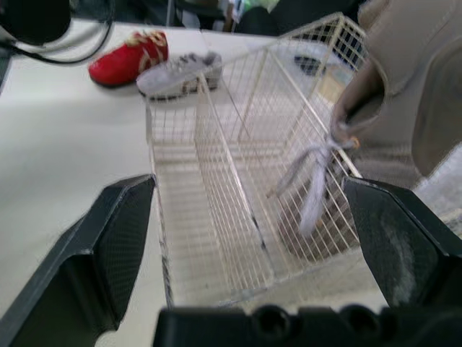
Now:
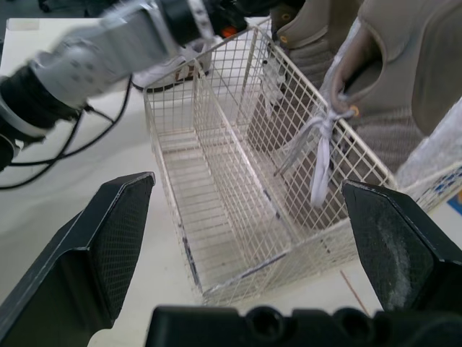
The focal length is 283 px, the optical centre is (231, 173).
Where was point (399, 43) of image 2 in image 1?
[403, 77]
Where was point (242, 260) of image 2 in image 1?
[225, 285]
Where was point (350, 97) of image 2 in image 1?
[351, 127]
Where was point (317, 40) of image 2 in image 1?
moved
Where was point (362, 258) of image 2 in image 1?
on the gripper
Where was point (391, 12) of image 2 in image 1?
[396, 45]
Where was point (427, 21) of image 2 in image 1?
[433, 57]
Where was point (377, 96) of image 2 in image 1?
[378, 129]
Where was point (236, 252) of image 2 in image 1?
[220, 275]
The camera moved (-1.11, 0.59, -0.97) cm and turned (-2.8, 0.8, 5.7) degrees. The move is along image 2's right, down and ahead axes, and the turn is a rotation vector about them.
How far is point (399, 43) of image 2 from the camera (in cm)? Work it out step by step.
Same point in image 1: (403, 77)
Lens distortion: small
With the camera's turn undone = (403, 77) rotated by (2.8, -0.8, -5.7) degrees = (390, 45)
Parallax in x = 390 - 399 = -9 px, too small to triangulate
Depth ~ 16.1 cm
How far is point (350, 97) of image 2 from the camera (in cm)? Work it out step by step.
Same point in image 1: (351, 127)
Lens distortion: small
With the camera's turn undone = (351, 127) rotated by (2.8, -0.8, -5.7) degrees = (342, 101)
Parallax in x = 342 - 350 = -8 px, too small to triangulate
Depth ~ 21.6 cm
